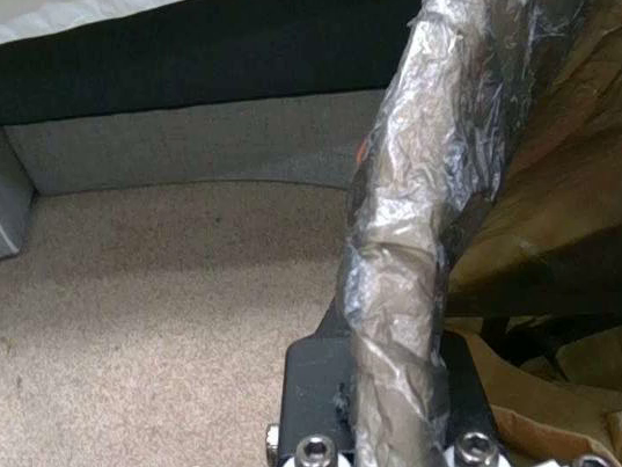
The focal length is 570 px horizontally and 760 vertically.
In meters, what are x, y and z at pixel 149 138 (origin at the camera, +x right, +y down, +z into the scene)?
(-0.249, -0.110, 0.893)

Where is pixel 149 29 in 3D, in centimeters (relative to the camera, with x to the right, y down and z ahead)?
(-17.2, -16.4, 62.2)

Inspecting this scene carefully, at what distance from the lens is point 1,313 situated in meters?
0.83

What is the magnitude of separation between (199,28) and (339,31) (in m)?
0.15

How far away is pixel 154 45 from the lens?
0.63 m

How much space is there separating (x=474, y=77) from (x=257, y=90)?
1.838 ft

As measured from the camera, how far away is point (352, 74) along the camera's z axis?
2.128ft

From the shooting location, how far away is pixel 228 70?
649 millimetres

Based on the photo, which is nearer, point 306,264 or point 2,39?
point 2,39

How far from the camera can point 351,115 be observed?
0.79 meters

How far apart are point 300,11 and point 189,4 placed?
0.377 feet

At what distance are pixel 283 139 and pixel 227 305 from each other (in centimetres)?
20.2

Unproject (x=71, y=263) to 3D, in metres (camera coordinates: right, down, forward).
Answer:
(-0.367, 0.035, 0.874)

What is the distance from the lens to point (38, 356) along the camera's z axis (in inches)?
30.82

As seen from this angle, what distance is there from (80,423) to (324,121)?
442 millimetres

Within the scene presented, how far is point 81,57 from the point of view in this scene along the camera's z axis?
0.65 m

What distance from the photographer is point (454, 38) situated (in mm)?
115

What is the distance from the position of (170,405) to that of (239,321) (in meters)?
0.12

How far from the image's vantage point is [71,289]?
33.27 inches
